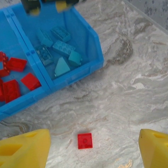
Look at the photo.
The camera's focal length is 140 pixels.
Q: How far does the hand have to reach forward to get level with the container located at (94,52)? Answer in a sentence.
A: Moving straight along its axis, the tool tip reaches the level of the container located at (94,52) after 28.9 centimetres.
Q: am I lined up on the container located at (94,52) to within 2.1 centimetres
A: yes
